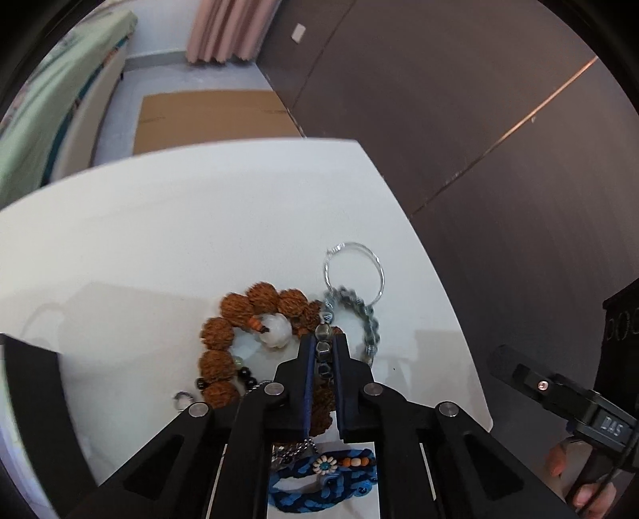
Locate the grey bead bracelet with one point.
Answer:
[362,313]

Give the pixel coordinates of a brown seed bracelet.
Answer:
(236, 323)

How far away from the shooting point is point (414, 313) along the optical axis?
0.193 m

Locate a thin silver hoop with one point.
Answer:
[354,270]

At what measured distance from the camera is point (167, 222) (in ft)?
0.451

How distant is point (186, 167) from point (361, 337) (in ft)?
0.604

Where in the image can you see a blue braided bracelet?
[324,483]

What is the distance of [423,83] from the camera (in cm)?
43.4

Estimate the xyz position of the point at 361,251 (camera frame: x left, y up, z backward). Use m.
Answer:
(-0.032, 0.021, -0.194)

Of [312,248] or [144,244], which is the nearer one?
[144,244]

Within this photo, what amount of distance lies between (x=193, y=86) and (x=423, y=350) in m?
1.353

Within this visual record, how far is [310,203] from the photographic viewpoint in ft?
0.627

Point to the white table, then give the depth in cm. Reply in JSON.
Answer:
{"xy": [180, 224], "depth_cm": 14.1}

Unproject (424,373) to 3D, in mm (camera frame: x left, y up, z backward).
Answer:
(-83, -77, -175)

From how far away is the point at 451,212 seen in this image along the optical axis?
1.676 feet

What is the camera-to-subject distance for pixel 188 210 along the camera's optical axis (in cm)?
14.6

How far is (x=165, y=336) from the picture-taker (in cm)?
11.5

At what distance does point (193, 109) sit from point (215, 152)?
0.930m

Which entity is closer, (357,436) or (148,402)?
(357,436)

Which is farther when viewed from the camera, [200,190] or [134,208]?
[200,190]

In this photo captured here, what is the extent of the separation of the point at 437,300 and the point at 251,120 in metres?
0.993

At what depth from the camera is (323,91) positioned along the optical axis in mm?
725
